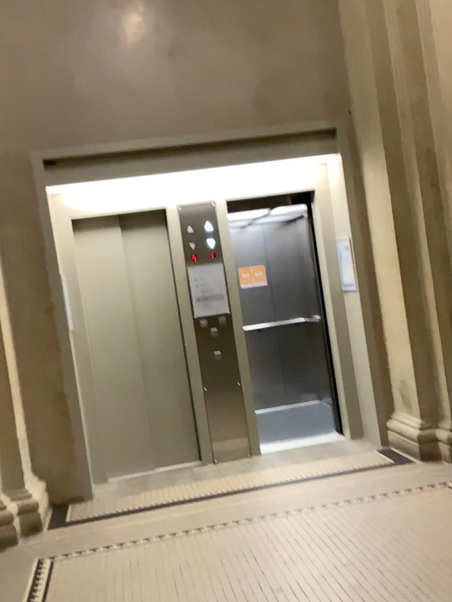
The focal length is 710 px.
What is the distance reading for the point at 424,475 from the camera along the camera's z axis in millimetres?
4637

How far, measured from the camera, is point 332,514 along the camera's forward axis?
426 centimetres

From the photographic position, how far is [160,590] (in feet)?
11.5

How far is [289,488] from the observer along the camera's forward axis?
4877 millimetres

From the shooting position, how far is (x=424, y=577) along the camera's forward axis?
3.26 metres

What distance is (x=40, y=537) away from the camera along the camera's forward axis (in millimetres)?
4417

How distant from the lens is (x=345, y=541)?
382cm

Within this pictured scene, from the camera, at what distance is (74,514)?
16.0ft

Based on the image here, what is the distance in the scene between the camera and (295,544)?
3.86 metres
